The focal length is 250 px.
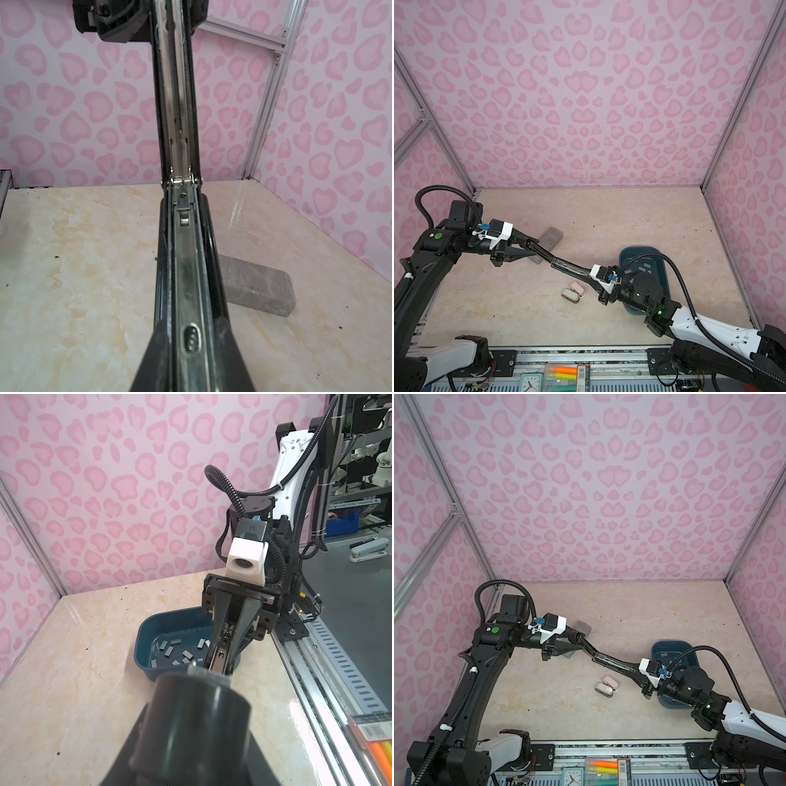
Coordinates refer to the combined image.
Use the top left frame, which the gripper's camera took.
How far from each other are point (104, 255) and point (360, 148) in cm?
61.6

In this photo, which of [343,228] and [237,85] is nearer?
[343,228]

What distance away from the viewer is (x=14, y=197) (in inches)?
20.42

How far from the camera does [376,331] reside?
1.377ft

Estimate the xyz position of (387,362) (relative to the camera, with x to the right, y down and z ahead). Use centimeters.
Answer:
(27.8, 22.6, 37.6)

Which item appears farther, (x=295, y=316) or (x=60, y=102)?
(x=60, y=102)

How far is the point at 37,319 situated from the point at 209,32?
701mm

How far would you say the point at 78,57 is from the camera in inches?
22.10

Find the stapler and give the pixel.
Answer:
[184,261]

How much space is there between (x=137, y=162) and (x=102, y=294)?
440mm

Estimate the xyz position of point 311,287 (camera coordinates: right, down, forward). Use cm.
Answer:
(21.4, 15.8, 47.6)

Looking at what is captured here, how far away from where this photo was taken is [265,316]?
39.9 cm

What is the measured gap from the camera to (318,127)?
2.304 feet

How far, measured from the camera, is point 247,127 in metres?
0.864

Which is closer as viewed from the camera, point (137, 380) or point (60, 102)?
point (137, 380)

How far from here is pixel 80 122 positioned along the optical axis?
24.62 inches

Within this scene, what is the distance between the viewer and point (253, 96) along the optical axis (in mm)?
817

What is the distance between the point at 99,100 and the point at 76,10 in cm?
47.1
